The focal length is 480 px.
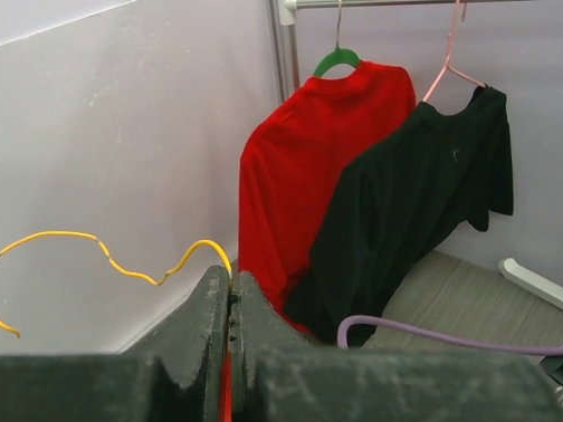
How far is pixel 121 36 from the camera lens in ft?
2.473

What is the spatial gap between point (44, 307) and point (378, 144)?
23.34 inches

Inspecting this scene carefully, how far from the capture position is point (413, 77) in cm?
90.4

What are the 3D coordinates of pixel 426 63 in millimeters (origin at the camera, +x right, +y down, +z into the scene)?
(251, -260, 877)

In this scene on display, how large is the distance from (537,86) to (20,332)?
0.914 m

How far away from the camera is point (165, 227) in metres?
0.943

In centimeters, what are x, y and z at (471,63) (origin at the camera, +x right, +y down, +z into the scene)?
(31.1, -24.4, 83.1)

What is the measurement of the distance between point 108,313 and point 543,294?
79.6 centimetres

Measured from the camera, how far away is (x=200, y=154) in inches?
38.00

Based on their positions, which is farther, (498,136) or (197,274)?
(197,274)

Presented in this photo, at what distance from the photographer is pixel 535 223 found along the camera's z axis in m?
0.912

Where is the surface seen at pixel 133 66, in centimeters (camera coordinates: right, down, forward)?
(-24.8, -24.1, 78.6)

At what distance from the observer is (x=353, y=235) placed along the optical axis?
2.091 ft

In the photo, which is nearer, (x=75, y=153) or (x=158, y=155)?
(x=75, y=153)

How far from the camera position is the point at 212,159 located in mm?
995

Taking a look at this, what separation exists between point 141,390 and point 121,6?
81.9 centimetres

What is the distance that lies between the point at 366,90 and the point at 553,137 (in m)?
0.305

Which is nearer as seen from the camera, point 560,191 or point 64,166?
point 64,166

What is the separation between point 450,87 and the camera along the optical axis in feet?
2.864

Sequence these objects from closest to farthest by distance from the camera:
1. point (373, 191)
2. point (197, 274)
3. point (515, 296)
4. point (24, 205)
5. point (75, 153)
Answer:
point (373, 191) < point (24, 205) < point (75, 153) < point (515, 296) < point (197, 274)

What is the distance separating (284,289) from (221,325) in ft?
2.372

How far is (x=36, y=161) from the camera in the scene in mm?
697

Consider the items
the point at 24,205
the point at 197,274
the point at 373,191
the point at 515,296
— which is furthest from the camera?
the point at 197,274
